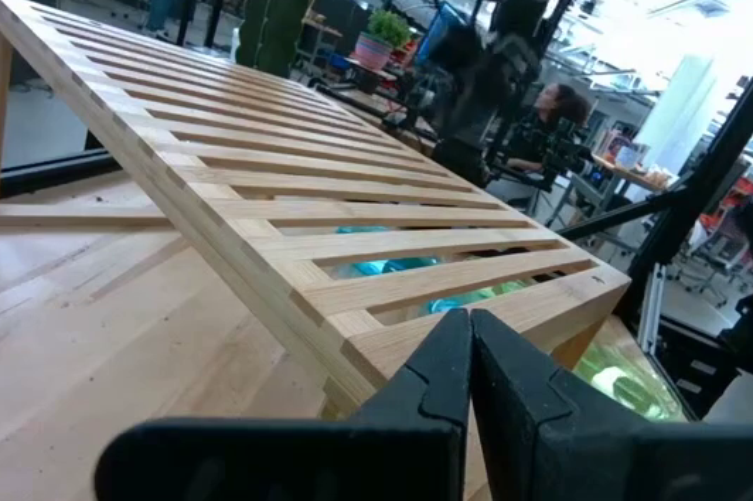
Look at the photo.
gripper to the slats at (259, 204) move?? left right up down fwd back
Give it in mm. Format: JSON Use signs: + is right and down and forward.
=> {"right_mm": -74, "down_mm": -13, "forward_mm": 68}
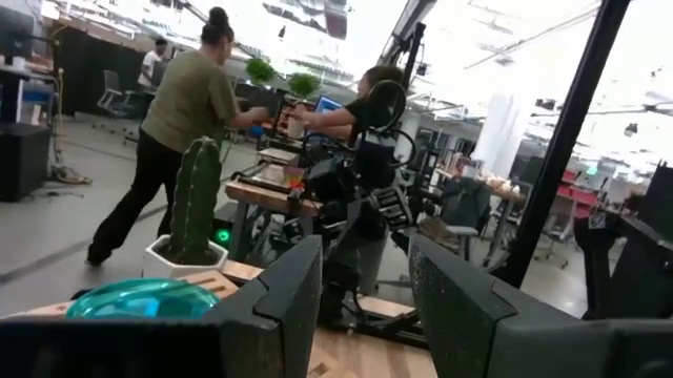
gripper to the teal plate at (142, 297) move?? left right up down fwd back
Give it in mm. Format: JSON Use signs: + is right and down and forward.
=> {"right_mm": -247, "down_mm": 204, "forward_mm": 241}
